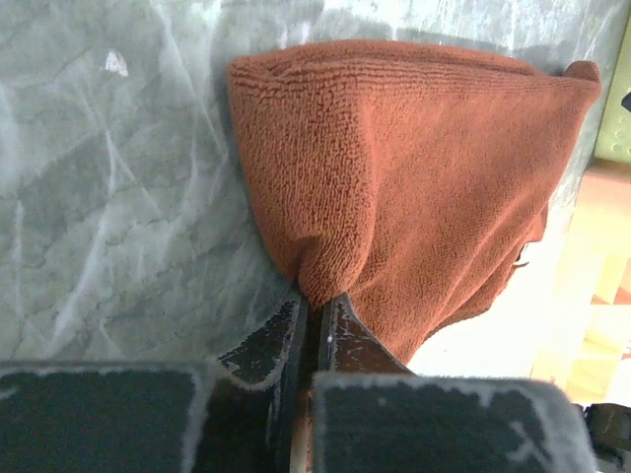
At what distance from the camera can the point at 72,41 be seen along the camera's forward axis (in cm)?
8.3

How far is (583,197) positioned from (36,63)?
515 millimetres

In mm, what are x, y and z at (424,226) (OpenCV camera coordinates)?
(47, -5, 182)

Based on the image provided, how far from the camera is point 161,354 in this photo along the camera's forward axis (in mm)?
119

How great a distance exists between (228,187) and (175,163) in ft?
0.06

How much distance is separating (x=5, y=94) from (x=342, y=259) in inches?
3.40

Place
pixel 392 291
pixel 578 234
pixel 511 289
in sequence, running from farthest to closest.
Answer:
pixel 578 234
pixel 511 289
pixel 392 291

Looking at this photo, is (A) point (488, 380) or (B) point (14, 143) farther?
(B) point (14, 143)

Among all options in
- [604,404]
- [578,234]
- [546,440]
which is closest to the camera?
[546,440]

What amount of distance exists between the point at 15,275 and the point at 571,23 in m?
0.35

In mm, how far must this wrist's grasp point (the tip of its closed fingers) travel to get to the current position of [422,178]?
62

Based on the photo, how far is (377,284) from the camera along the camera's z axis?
0.17 metres

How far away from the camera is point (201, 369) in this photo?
35mm

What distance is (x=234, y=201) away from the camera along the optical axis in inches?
4.79

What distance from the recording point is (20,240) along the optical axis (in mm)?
87

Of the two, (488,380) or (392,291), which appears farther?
(392,291)

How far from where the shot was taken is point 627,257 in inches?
18.35

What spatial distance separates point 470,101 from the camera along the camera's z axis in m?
0.17

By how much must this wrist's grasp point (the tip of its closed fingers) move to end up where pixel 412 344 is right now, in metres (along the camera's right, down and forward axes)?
(0.043, 0.032, 0.046)

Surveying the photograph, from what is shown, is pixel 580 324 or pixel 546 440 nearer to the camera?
pixel 546 440

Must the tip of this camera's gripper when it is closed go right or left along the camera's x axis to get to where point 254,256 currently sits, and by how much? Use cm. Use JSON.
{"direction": "left", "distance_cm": 2.1}

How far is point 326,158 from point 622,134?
456 millimetres

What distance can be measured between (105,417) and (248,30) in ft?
0.33

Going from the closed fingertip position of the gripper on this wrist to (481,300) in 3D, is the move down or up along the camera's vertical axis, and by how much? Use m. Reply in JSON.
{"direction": "down", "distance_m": 0.021}

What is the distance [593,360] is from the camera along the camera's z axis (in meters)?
0.55

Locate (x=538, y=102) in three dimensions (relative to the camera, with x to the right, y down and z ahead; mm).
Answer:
(122, -73, 224)

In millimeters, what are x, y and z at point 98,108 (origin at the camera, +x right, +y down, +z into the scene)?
(-45, -26, 90)
